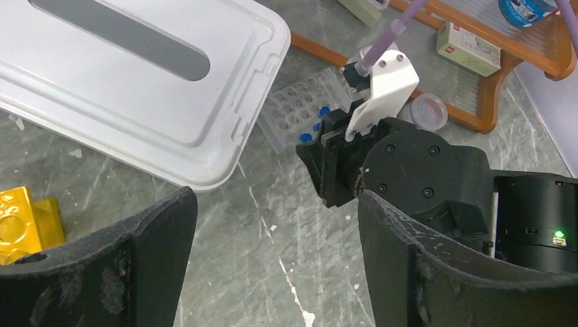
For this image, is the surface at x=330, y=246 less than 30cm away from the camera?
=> No
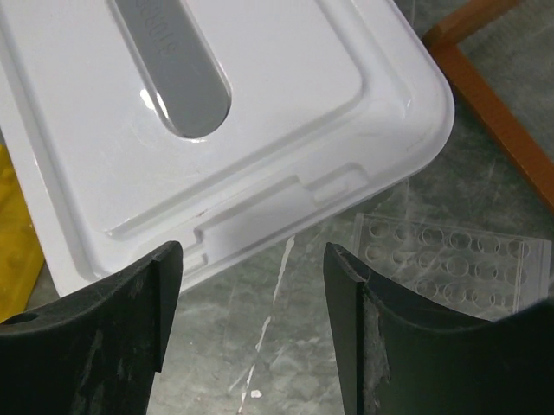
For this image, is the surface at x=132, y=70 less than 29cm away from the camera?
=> Yes
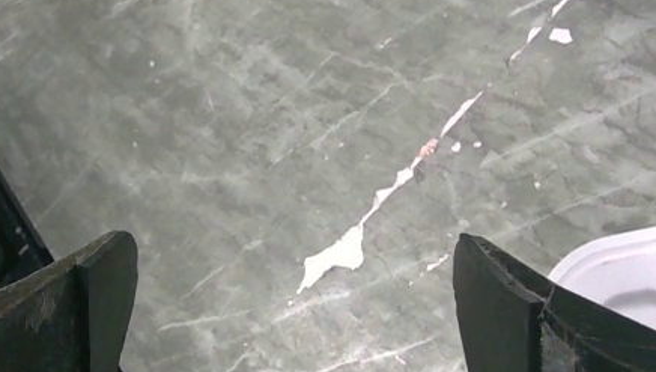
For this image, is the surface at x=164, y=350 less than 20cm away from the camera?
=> No
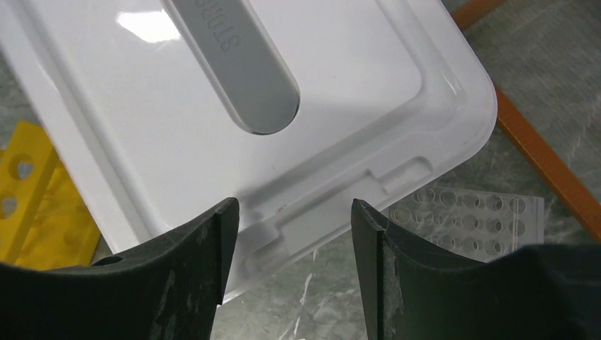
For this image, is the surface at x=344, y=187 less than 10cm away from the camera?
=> No
